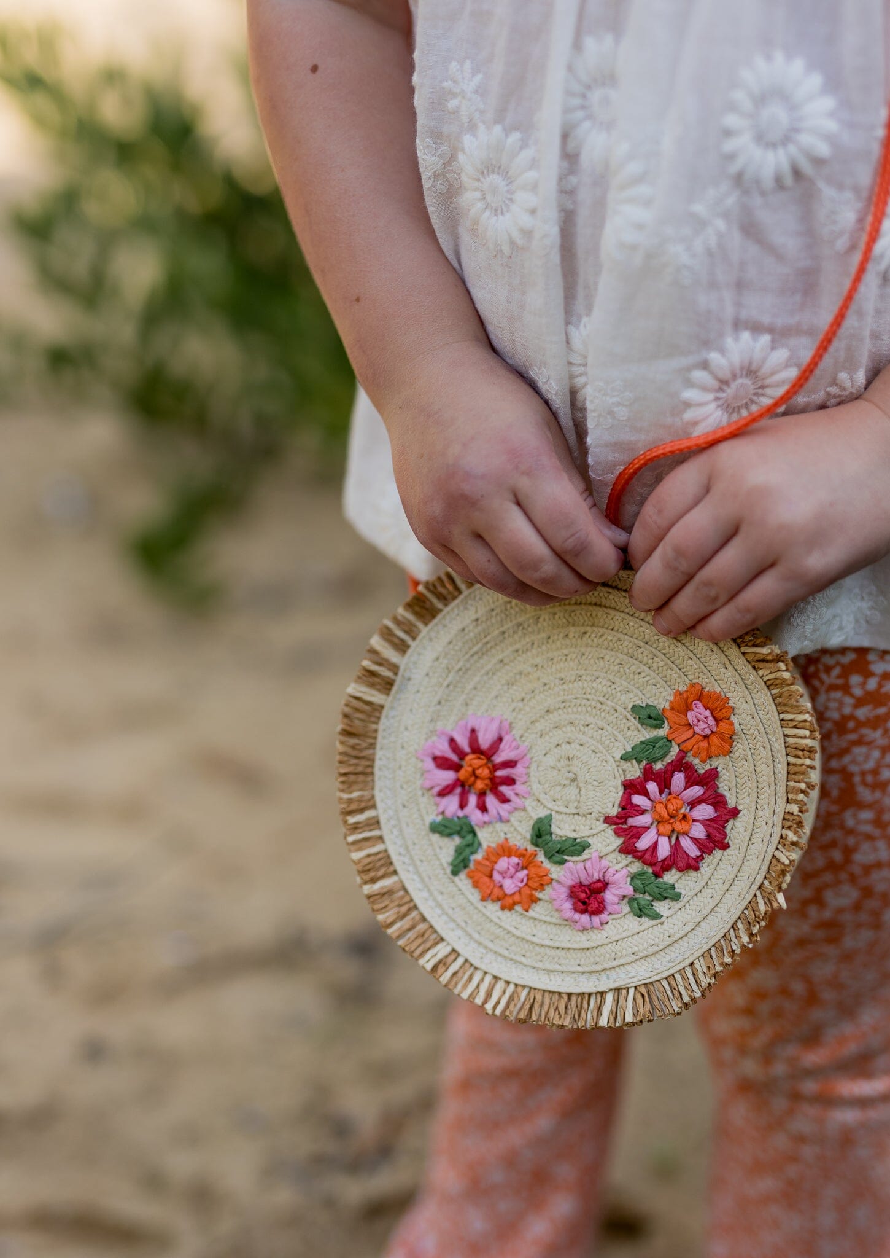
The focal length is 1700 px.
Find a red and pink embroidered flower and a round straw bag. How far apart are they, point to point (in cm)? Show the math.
Red and pink embroidered flower: pixel (673, 816), depth ≈ 58.7 cm
Round straw bag: pixel (573, 799), depth ≈ 60.9 cm
Difference across the image ≈ 3.3 cm
Depth difference = 60.9 - 58.7 = 2.2 cm
Straight-line distance = √(difference across the image² + depth difference²) = √(3.3² + 2.2²) = 4.0 cm
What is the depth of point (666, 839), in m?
0.586
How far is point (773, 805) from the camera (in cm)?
56.6
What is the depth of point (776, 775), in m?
0.566
